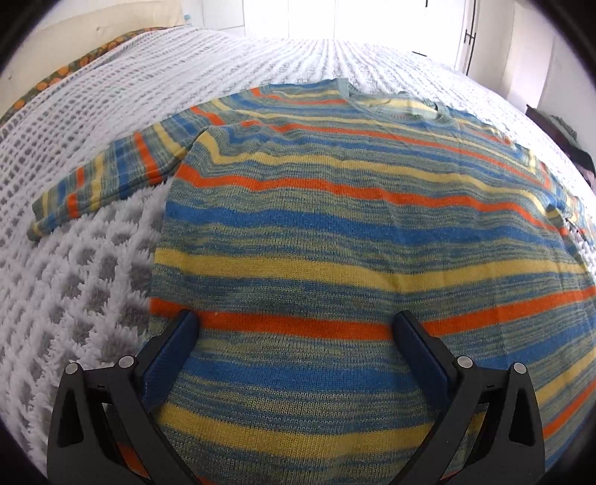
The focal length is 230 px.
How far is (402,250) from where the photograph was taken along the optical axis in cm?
10.9

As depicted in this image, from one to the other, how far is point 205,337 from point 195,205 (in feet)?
0.247

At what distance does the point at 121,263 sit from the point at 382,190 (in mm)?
159

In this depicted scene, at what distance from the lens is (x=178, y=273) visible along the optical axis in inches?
4.00

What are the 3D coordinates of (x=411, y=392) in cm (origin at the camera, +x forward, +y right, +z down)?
(7.0, 4.6, 5.7)

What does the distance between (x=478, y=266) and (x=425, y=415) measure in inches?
3.17

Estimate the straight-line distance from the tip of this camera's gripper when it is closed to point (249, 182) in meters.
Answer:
0.079

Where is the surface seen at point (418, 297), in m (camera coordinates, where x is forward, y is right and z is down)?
(0.096, 0.058, 0.024)

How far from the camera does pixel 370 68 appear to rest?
40.3 cm

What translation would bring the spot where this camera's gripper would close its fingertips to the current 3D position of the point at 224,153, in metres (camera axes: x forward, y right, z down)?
(0.023, -0.052, -0.103)

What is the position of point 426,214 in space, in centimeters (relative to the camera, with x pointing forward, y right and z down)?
(12.0, 7.8, -2.0)

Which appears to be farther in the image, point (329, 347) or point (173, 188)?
point (173, 188)

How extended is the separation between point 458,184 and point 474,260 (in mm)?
70

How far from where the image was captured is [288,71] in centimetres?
35.4

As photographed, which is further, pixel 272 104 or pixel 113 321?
pixel 272 104

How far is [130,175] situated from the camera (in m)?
0.155

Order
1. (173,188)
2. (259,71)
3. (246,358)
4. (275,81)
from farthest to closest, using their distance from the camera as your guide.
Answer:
(259,71)
(275,81)
(173,188)
(246,358)

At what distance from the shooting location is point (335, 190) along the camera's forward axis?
0.129 meters

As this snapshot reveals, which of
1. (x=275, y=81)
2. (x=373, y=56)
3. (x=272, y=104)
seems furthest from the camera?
(x=373, y=56)

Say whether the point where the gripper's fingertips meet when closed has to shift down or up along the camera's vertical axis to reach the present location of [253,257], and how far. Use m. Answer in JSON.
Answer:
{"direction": "up", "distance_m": 0.030}

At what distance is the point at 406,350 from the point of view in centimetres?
7.9

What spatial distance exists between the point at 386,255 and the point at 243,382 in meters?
0.086

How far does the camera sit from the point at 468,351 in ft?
0.238

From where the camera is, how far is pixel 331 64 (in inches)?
16.49

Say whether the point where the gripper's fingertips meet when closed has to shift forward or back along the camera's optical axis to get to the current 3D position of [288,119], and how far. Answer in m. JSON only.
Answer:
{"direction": "forward", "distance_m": 0.064}

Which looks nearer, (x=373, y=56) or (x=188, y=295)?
(x=188, y=295)
